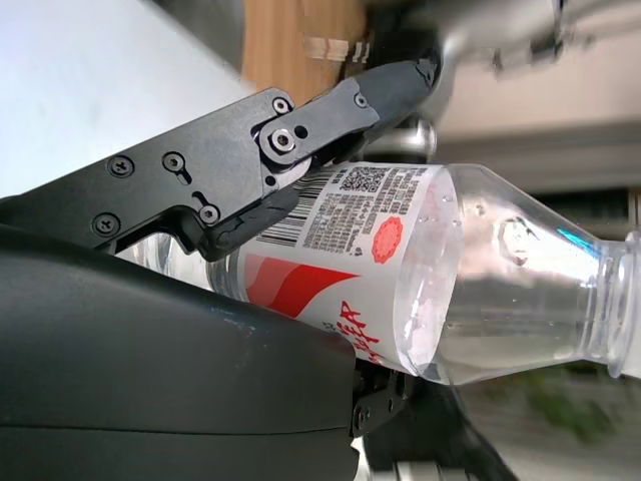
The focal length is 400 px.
<question>Need depth of the surface at 498,15 from the camera. (in millimeters) Format: JSON</question>
<answer>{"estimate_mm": 301}</answer>
<question>How far from the camera would you say the surface at 488,20 is? (in millimeters) Format: JSON</question>
<answer>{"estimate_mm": 306}</answer>
<question>What's the z-distance of the surface at 552,15 from the camera? (in millimeters) Format: JSON</question>
<answer>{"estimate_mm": 287}</answer>
<question>For the log: distance between the surface at 488,20 and the surface at 552,15? (in millimeters) Format: JSON</question>
<answer>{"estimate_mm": 44}</answer>
